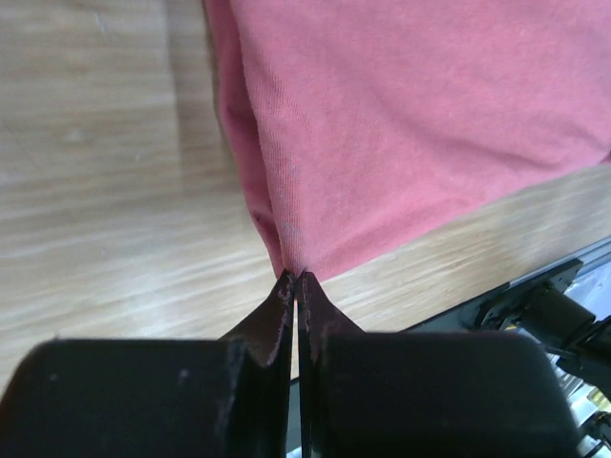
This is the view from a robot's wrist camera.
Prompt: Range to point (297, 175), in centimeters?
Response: About 15.4cm.

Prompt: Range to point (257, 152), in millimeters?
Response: Approximately 150mm.

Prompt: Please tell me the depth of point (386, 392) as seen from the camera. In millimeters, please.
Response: 30mm, roughly.

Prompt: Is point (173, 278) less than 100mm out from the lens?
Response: no

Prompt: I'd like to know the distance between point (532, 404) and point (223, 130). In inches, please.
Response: It comes to 5.5in.

